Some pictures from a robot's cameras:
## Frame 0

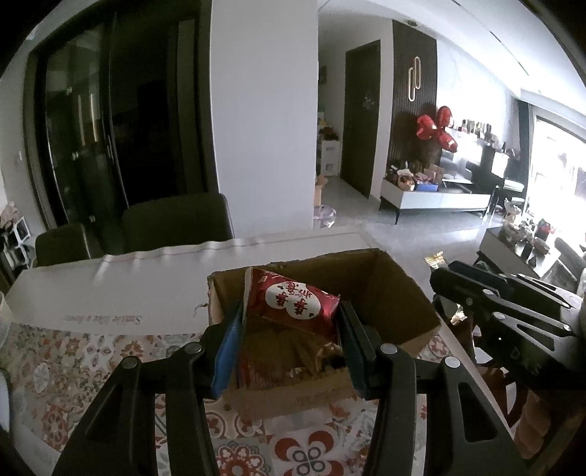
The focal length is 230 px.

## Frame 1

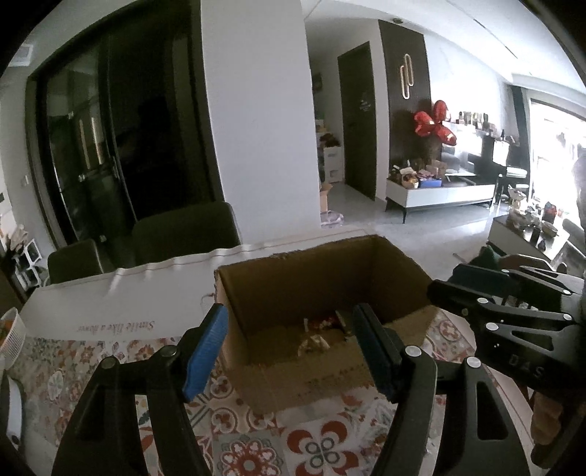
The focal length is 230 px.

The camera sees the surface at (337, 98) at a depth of 2896 mm.
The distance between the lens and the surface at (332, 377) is 205 mm.
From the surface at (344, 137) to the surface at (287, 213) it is 2338 mm.
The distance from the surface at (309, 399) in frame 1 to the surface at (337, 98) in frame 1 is 3743 mm.
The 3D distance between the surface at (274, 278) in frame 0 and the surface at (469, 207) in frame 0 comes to 3320 mm.
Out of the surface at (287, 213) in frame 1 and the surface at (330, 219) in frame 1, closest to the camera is the surface at (287, 213) in frame 1.
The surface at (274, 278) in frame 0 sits 114 mm from the camera.
